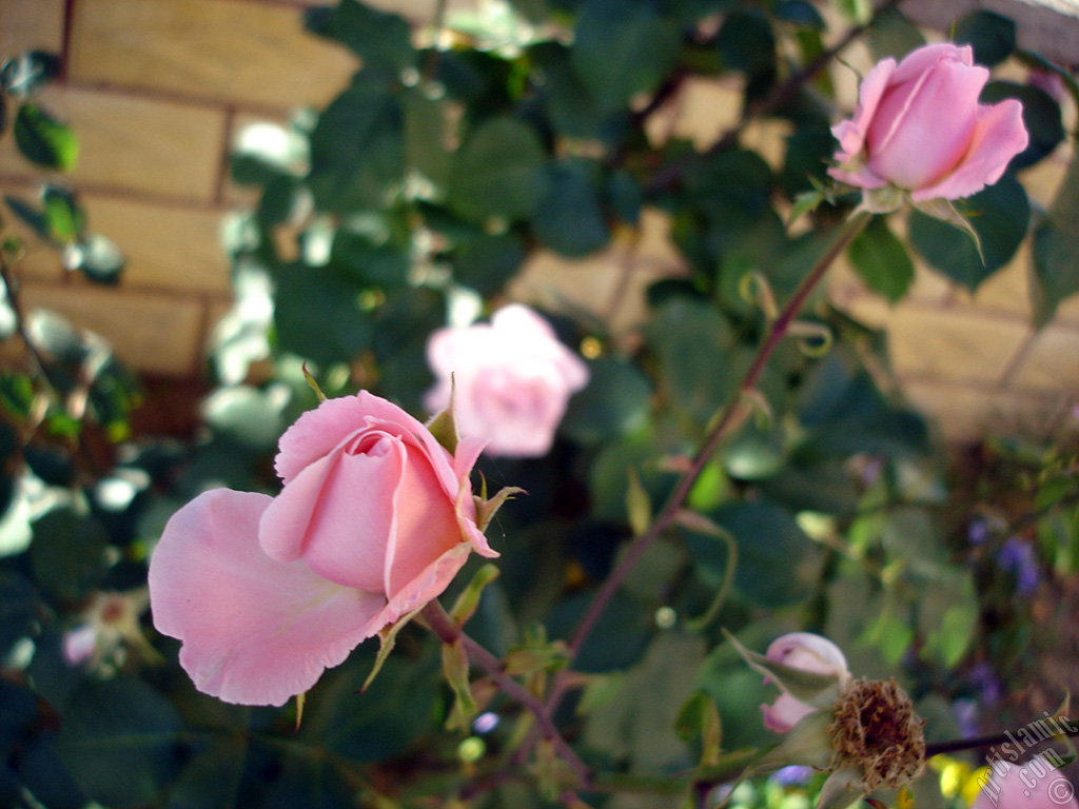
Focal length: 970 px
Query: Tell me the actual length of the dark green leaf at (x=357, y=148). Answer in inches. Just the number.
Result: 2.4
Query: Estimate the rose petal at (x=249, y=605)'s real width, not how big it looks in the image. Answer in inches. Just the number.
Result: 1.7
Query: Range to the blooming pink rose at (x=314, y=550)? Answer in inches. Just the number.
Result: 7.8
Query: Does the dark green leaf at (x=357, y=148) surpass 3 in in width? Write 1 for yes and 0 for no.
Result: 0
